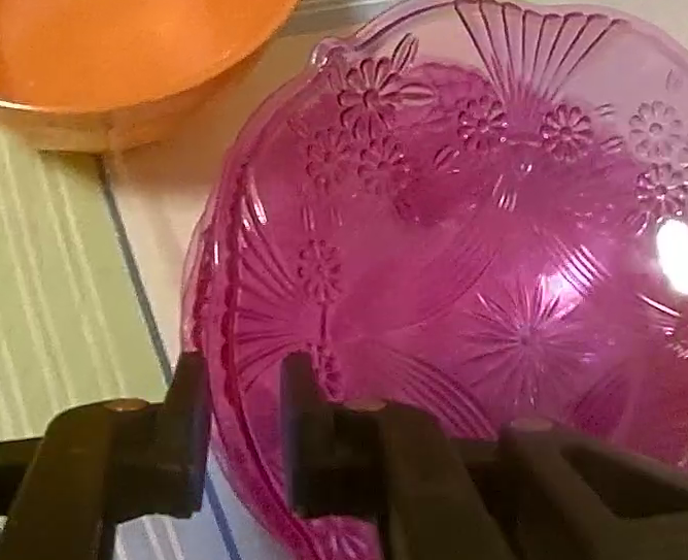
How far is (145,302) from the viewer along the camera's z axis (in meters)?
0.27

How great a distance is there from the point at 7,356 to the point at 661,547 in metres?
0.23

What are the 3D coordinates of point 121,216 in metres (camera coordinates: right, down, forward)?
(-0.082, -0.023, 0.276)

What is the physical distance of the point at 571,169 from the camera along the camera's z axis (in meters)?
0.22

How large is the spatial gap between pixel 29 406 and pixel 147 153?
10.6cm

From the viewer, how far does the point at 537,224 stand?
226mm

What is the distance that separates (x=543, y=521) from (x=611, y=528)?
0.01 meters

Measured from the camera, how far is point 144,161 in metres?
0.28

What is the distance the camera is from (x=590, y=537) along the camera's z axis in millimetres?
72

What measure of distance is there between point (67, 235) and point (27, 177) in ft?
0.10

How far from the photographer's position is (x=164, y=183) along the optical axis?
283mm

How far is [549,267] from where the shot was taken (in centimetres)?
22.7

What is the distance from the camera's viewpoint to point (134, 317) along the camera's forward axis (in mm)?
264

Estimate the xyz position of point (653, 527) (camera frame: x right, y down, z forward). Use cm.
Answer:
(3.2, 2.6, 7.3)

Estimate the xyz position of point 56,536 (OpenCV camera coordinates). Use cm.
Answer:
(-2.7, 2.6, 6.9)

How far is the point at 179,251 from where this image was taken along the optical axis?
0.28 meters
